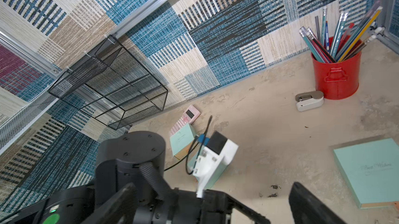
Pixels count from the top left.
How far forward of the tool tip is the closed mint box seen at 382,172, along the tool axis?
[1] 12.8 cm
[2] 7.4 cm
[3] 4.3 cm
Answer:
1
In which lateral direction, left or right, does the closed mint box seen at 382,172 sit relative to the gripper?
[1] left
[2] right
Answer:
2
